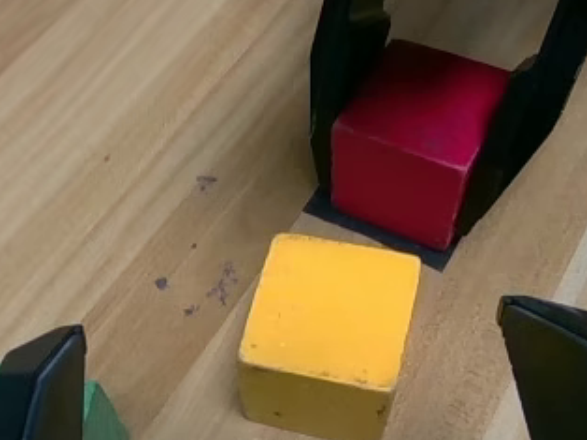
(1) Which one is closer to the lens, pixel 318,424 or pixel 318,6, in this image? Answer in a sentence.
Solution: Pixel 318,424 sits closer.
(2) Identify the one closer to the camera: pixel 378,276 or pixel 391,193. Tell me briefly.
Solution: Pixel 378,276, I think.
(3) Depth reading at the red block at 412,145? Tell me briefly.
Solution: 0.217 meters from the camera.
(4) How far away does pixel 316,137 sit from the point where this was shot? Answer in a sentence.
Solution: Pixel 316,137 sits about 0.236 meters away.
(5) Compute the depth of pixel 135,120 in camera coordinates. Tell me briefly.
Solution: 0.281 meters or so.
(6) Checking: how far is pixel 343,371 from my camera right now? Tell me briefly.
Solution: Roughly 0.172 meters from the viewpoint.
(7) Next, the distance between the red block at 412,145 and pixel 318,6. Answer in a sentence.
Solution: I'd say 0.125 meters.
